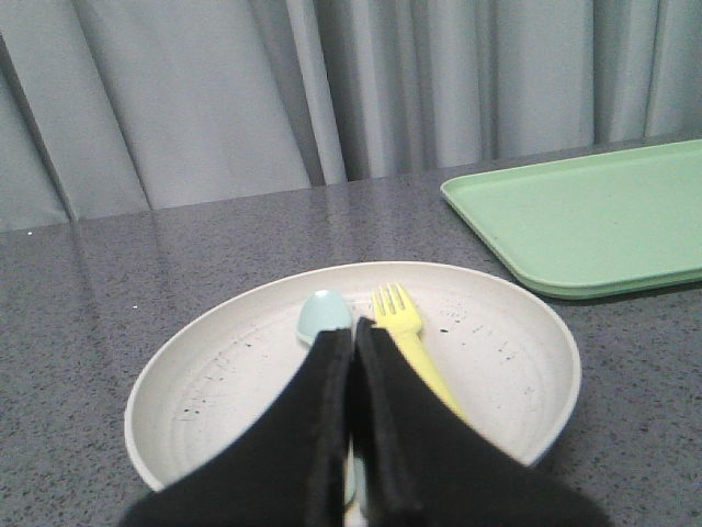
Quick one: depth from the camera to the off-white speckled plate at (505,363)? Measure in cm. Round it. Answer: Approx. 27 cm.
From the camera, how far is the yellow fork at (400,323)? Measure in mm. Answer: Approx. 305 mm.
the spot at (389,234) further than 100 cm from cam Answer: No.
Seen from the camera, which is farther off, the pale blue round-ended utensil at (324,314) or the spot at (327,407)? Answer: The pale blue round-ended utensil at (324,314).
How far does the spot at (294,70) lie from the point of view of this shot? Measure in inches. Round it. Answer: Approx. 24 in.
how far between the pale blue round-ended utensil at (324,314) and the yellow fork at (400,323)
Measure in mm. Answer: Approx. 47 mm.
